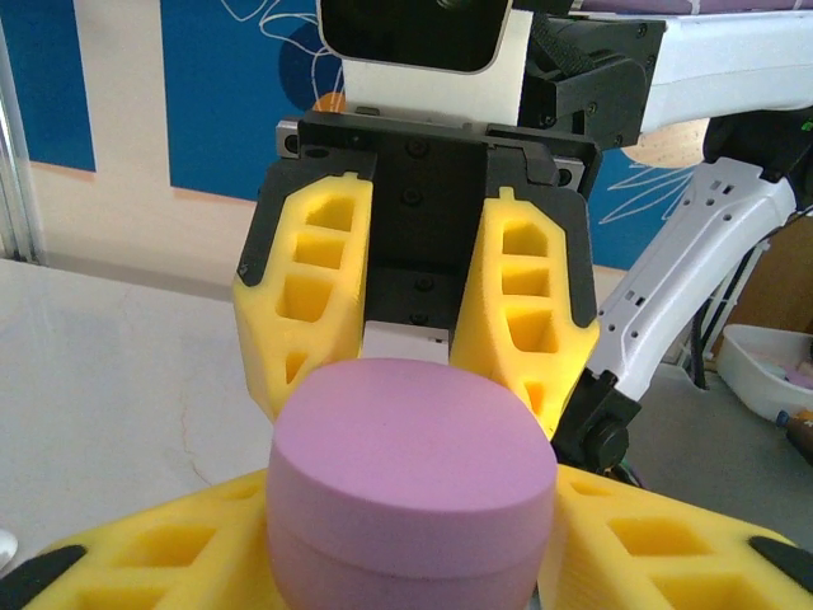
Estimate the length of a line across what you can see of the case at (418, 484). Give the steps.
Real size ≈ 3.9 cm
Endpoints: (266, 484), (554, 484)
Size in pixels = 554 − 266 = 288 px
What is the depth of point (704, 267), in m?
0.373
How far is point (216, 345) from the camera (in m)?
0.612
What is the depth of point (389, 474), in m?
0.062
